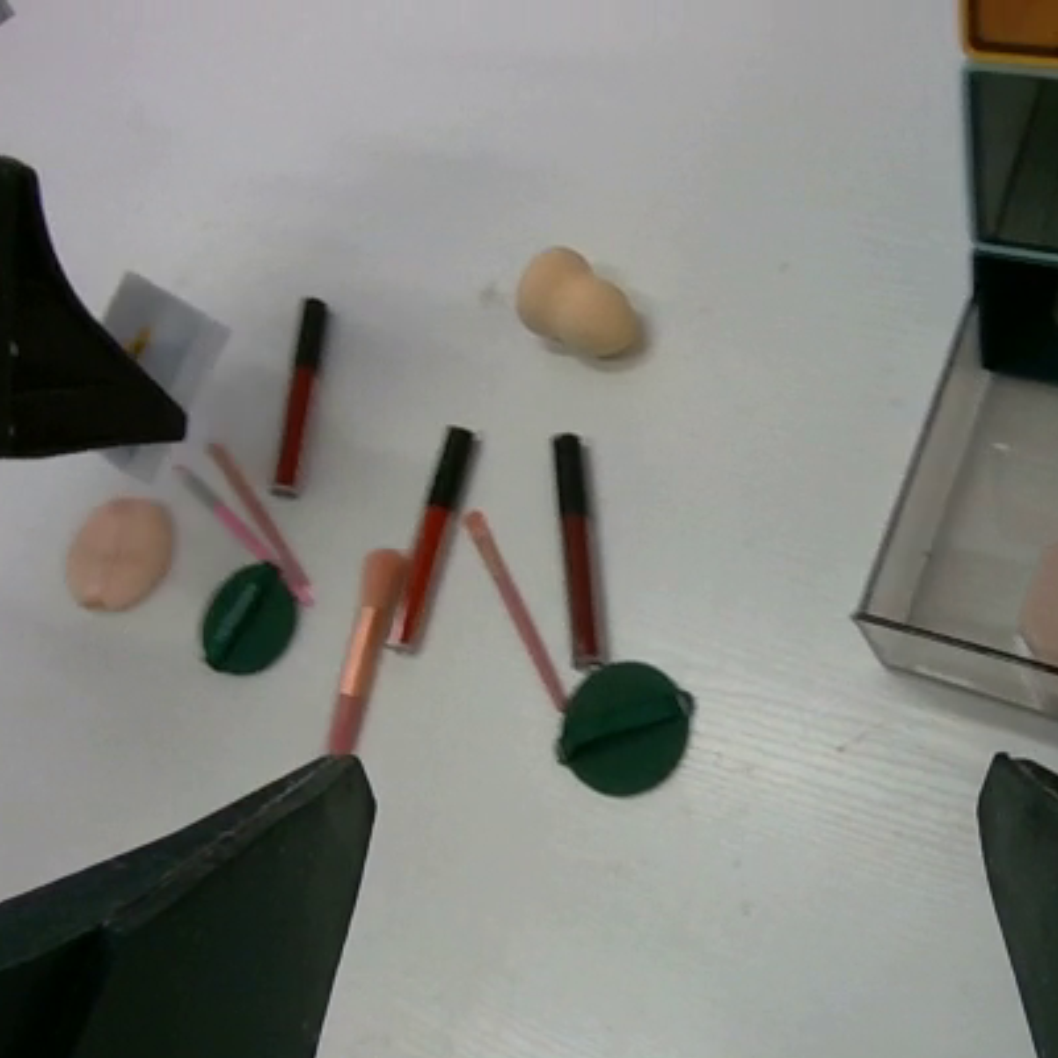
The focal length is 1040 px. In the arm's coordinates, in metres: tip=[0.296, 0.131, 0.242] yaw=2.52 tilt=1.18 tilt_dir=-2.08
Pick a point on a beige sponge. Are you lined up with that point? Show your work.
Beige sponge: pixel (573, 304)
Going straight down, the gripper lands at: (874, 885)
Offset right in the image ≈ -0.106 m
Offset up in the image ≈ 0.239 m
Image right, in the arm's axes = (cos(yaw), sin(yaw)) = (cos(2.52), sin(2.52)) = (-0.813, 0.582)
Image up, in the arm's axes = (-sin(yaw), cos(yaw)) = (-0.582, -0.813)
Move = offset right * image right + offset up * image up = -0.106 * (-0.813, 0.582) + 0.239 * (-0.582, -0.813) = (-0.053, -0.256) m
Goal = tip + move = (0.296, 0.131) + (-0.053, -0.256) = (0.243, -0.125) m
Length of the move = sqrt((-0.053)^2 + (-0.256)^2) = 0.261 m
Lined up (within 0.02 m)? 0.261 >= 0.02, so no
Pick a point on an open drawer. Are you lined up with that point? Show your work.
Open drawer: pixel (943, 568)
Going straight down, the gripper lands at: (874, 885)
Offset right in the image ≈ 0.033 m
Offset up in the image ≈ 0.115 m
Image right, in the arm's axes = (cos(yaw), sin(yaw)) = (cos(2.52), sin(2.52)) = (-0.813, 0.582)
Image up, in the arm's axes = (-sin(yaw), cos(yaw)) = (-0.582, -0.813)
Move = offset right * image right + offset up * image up = 0.033 * (-0.813, 0.582) + 0.115 * (-0.582, -0.813) = (-0.094, -0.074) m
Goal = tip + move = (0.296, 0.131) + (-0.094, -0.074) = (0.202, 0.057) m
Length of the move = sqrt((-0.094)^2 + (-0.074)^2) = 0.120 m
Lined up (within 0.02 m)? 0.120 >= 0.02, so no
